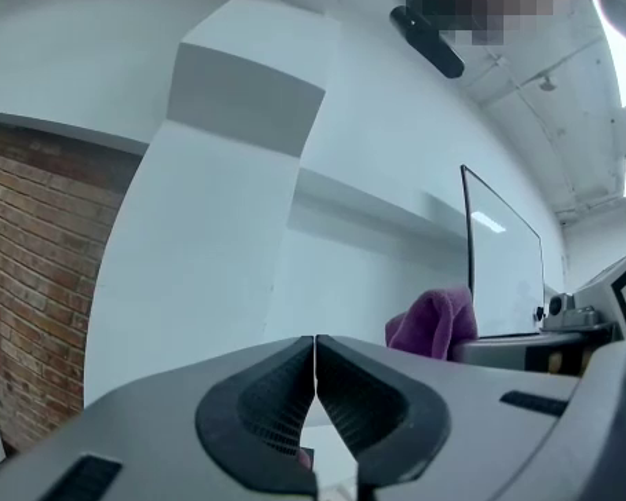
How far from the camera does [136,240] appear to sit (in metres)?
0.39

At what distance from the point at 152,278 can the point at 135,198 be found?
198 millimetres

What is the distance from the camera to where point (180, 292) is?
0.41m

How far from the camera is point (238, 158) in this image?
0.50 metres

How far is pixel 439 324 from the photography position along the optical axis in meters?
0.13

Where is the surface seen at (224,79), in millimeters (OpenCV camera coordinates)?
(-224, -428, 402)

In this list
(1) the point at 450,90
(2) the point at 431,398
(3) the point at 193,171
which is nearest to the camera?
(2) the point at 431,398

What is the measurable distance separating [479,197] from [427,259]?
379 millimetres

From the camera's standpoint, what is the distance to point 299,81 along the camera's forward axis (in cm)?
43.0

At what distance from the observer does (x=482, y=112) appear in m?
1.48

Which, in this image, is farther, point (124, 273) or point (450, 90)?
point (450, 90)

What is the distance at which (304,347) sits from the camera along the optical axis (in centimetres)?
9.5

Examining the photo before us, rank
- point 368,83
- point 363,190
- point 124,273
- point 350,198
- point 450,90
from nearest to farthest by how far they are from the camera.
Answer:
point 124,273 < point 363,190 < point 350,198 < point 368,83 < point 450,90

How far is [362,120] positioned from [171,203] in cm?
75.2

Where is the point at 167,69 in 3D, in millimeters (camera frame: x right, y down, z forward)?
(-537, -650, 502)

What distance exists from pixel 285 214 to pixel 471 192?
2.503 ft

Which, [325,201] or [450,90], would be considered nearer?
[325,201]

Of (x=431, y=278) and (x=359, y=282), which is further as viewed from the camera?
(x=431, y=278)

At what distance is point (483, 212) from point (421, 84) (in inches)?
39.53

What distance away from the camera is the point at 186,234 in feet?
1.43

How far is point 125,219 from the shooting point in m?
0.39

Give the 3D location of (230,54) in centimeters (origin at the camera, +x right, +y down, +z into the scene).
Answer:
(-20.5, -47.6, 36.4)

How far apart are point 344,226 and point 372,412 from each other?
76.2 centimetres
